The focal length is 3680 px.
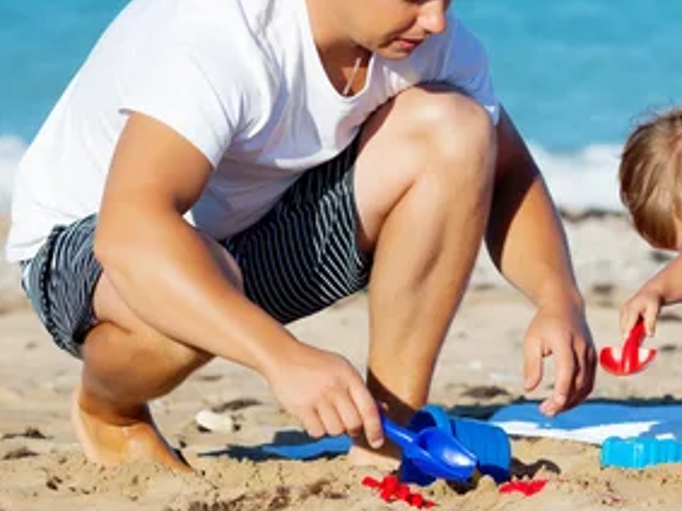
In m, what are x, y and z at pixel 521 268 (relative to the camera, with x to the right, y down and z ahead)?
(0.38, 0.03, 7.80)

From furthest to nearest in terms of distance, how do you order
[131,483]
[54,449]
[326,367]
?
1. [54,449]
2. [131,483]
3. [326,367]

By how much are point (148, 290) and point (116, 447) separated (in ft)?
4.70

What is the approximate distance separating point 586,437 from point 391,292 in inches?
52.7

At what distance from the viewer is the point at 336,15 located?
22.8ft

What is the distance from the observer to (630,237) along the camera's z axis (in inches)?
666

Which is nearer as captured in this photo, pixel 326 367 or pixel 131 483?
pixel 326 367

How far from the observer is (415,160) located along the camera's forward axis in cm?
747

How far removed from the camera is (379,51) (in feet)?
23.1

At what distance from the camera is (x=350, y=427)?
6.19m

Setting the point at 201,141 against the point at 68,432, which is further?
the point at 68,432

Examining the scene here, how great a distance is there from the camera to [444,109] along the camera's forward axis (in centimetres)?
749

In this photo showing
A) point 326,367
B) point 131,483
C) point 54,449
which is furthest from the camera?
point 54,449

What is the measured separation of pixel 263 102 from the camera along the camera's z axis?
6.90m

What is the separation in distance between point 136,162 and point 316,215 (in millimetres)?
1132

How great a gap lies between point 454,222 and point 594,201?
583 inches

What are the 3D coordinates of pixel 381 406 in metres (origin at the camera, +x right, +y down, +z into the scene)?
(0.09, 0.31, 7.69)

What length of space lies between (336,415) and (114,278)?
654 mm

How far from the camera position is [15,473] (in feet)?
26.1

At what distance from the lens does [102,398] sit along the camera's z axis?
7.72 m

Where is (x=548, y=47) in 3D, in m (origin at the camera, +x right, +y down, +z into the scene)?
(1.90, -1.91, 33.75)

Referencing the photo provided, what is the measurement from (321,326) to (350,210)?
5583 mm

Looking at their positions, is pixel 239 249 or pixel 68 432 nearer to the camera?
pixel 239 249
